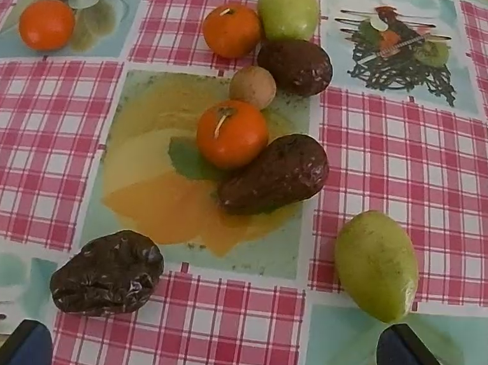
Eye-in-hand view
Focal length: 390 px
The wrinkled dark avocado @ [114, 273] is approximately 1.3 inches in width.
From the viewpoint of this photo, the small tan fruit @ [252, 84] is 7.8 inches away.
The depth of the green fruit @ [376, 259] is 6.2 inches.
